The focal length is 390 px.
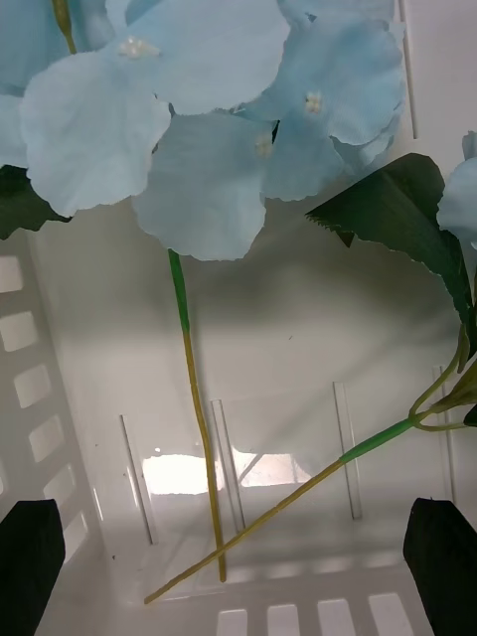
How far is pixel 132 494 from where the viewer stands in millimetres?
210

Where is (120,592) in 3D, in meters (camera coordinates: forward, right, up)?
(0.218, -0.065, -0.156)

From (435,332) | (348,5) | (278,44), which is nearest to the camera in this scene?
(278,44)

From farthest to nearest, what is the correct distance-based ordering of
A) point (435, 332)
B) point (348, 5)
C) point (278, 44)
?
point (435, 332)
point (348, 5)
point (278, 44)

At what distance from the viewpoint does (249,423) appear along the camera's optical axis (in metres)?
0.20

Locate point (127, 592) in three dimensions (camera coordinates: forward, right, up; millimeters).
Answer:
(218, -62, -156)

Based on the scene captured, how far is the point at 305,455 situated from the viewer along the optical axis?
0.658ft

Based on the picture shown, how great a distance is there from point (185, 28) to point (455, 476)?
22.2cm

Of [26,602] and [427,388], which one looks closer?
[26,602]

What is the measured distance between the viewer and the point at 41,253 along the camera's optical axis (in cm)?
19.2

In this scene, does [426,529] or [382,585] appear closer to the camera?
[426,529]

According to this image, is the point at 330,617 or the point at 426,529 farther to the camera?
the point at 330,617

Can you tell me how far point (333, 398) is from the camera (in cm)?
19.5

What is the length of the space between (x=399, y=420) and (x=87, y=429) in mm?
161

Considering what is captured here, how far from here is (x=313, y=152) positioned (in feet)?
0.38

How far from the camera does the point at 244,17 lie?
0.267ft

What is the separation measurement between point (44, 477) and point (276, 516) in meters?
0.12

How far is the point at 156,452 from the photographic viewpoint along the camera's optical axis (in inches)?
8.08

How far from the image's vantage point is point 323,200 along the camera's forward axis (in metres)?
0.18

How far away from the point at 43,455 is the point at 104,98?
16.1 cm

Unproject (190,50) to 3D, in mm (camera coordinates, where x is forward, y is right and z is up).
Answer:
(81, -10, 56)

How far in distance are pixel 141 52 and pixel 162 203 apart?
33 mm

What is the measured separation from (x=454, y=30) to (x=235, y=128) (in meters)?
0.14
